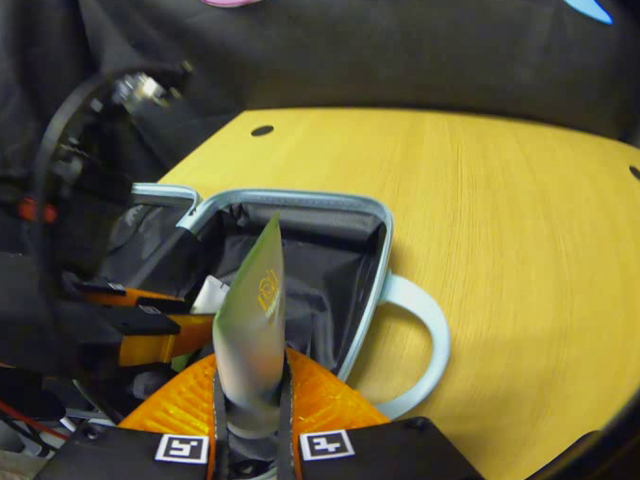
Please report the distance between the lens and pixel (x=164, y=59). Pixel (x=164, y=59) sits 22.7 inches from the camera.
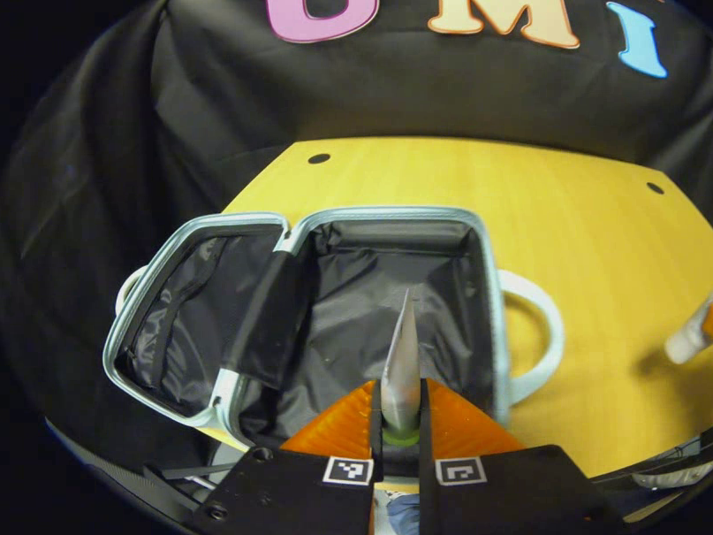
Please report the distance between the lens and the open suitcase at pixel (x=489, y=295). The open suitcase at pixel (x=489, y=295) sits 9.2 inches from the camera.
